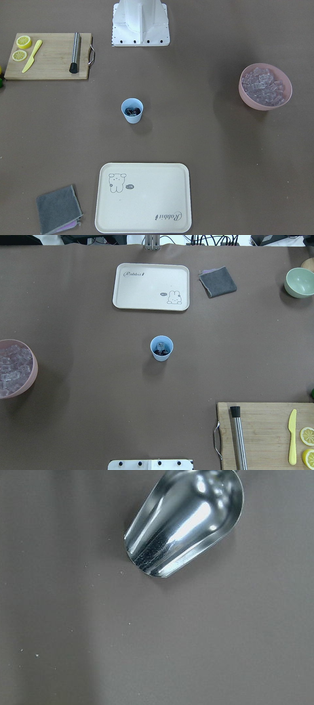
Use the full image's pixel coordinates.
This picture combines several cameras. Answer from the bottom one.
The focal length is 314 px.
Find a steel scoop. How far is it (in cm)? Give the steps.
Position in the image: (187, 512)
Endpoints: (167, 471), (236, 522)
Apparent size = √((236 - 167)² + (522 - 471)²) = 86 px
Real size ≈ 9.5 cm
Distance from the camera = focal length × real size / apparent size = 314 × 9.5 / 86 = 34.7 cm
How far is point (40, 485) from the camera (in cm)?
37.9
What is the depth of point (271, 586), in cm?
38.5
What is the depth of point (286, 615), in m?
0.385
